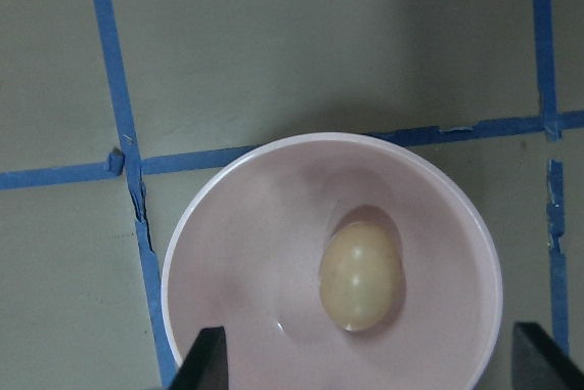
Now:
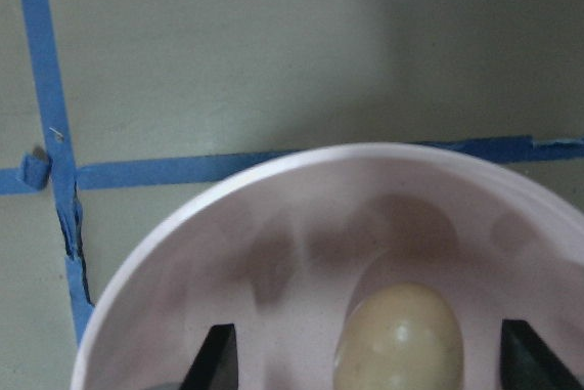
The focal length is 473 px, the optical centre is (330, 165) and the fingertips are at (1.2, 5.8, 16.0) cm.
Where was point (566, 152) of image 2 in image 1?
[462, 135]
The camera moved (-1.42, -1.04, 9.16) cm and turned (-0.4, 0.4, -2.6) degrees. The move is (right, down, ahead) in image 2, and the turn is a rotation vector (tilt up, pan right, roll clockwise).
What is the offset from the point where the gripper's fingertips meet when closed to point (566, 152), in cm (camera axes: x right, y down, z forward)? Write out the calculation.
Same point in image 1: (462, 135)
Lens distortion: small
Without the rotation = (462, 135) rotated by (0.4, -0.4, 2.6) degrees = (460, 138)
Disparity in x = 460 - 566 = -106 px
Pixels from centre = 460 - 330 = 130 px
Depth = (focal length * move right - pixels from centre * move ahead) / disparity = (473 * (-1.42) - 130 * 9.16) / (-106) = (-671.66 - 1190.8) / (-106) = -1862.46 / (-106) = 17.6 cm
Right of the camera = (x - centre x) * depth / focal length = (566 - 330) * 17.6 / 473 = 8.8 cm
Down from the camera = (y - centre y) * depth / focal length = (152 - 165) * 17.6 / 473 = -0.5 cm
Offset = (right, down, depth) - fingertips = (8.8, -0.5, 17.6) - (1.2, 5.8, 16.0) = (7.6, -6.3, 1.6) cm
Between the fingers? no
